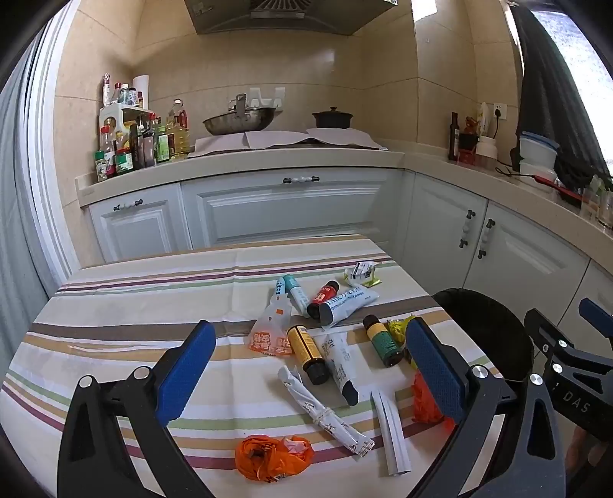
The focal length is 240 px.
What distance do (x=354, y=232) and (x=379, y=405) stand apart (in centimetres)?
76.6

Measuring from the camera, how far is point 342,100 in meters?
1.126

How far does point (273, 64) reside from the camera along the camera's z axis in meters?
0.935

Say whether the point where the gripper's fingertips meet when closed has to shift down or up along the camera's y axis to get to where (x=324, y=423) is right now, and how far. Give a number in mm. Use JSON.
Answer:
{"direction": "down", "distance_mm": 109}

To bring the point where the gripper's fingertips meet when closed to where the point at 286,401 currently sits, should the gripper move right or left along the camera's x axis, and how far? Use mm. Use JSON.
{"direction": "left", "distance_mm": 23}

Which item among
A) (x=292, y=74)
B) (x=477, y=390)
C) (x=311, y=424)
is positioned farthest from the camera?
(x=292, y=74)

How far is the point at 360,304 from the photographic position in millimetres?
306

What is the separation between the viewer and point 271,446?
0.436 ft

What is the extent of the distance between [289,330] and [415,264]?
2.459 ft

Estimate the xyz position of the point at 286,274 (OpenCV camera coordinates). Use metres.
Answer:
(-0.040, 0.029, 0.393)

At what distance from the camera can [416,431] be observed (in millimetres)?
155

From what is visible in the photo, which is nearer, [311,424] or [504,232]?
[311,424]

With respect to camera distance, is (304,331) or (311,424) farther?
(304,331)

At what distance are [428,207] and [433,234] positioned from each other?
0.097 metres

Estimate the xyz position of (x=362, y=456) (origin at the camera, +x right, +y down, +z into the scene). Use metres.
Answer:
(0.044, 0.166, 0.140)

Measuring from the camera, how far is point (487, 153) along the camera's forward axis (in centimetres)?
73.1

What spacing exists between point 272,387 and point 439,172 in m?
0.741

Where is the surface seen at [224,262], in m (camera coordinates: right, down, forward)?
(-0.162, 0.011, 0.425)

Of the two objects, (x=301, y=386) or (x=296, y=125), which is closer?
(x=301, y=386)

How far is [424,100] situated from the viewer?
759 millimetres

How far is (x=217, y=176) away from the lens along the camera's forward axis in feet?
2.169

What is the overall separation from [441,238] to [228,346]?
723mm

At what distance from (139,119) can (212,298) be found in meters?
0.990

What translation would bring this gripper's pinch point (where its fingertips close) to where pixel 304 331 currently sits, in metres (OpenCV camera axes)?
(-0.006, 0.047, 0.122)

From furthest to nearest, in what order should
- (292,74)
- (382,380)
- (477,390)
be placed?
(292,74) > (382,380) > (477,390)

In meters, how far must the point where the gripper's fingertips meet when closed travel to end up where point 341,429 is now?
0.119

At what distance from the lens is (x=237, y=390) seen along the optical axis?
20.1cm
